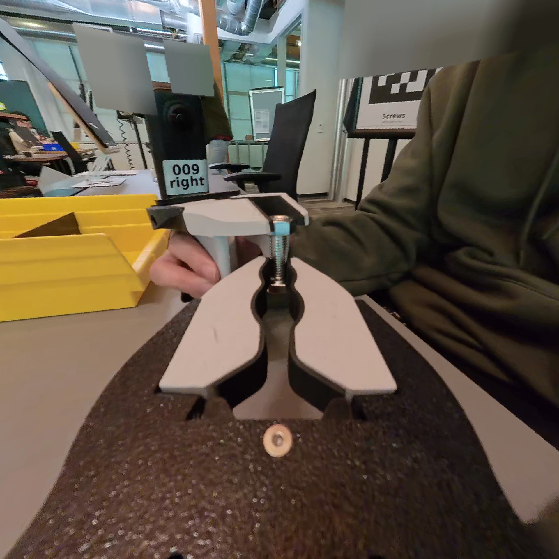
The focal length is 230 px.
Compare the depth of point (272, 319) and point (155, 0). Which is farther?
point (155, 0)
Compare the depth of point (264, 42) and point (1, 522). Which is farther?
point (264, 42)
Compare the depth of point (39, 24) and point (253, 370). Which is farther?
point (39, 24)
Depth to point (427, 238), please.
0.339 meters
